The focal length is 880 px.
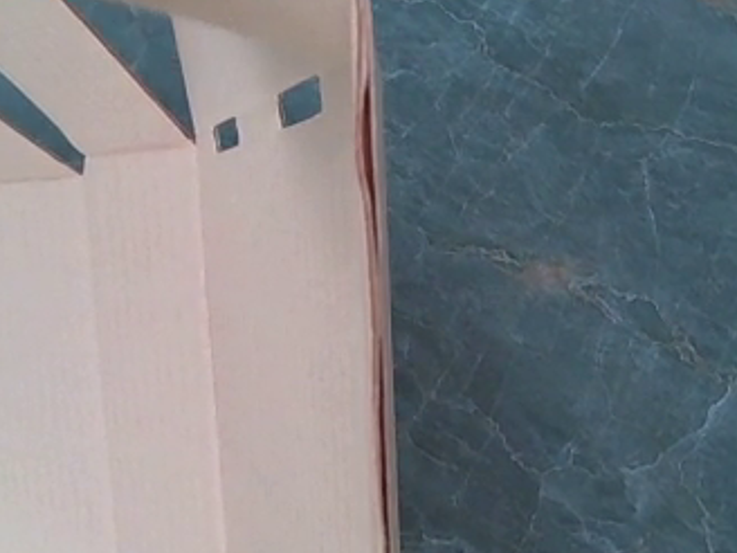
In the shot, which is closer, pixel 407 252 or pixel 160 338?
pixel 160 338

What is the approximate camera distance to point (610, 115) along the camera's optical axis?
269mm

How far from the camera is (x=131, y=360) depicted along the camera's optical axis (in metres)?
0.22

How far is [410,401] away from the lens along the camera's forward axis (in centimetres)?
26.4

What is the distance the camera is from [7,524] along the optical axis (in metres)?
0.24

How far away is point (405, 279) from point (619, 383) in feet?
0.23

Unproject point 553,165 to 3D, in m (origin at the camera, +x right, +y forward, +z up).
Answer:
(0.057, 0.269, 0.034)

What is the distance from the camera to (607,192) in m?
0.27

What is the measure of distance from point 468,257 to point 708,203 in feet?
0.24

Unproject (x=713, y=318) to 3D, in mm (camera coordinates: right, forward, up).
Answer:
(101, 252, -12)

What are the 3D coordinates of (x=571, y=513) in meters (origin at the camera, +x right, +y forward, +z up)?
(0.059, 0.249, -0.069)

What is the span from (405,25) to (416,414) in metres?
0.12

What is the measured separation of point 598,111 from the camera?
270 millimetres

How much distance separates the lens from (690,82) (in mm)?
266

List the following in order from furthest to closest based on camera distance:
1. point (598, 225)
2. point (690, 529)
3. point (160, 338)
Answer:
point (598, 225)
point (690, 529)
point (160, 338)

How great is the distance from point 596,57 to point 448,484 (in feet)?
0.45

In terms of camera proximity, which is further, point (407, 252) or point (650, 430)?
point (407, 252)

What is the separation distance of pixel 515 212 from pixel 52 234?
0.13m

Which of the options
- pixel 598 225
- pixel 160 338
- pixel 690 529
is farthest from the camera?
pixel 598 225

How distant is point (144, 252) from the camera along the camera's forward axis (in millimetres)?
224

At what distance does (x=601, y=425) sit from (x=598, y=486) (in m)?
0.02

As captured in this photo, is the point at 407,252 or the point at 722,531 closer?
the point at 722,531

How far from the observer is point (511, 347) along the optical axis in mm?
261
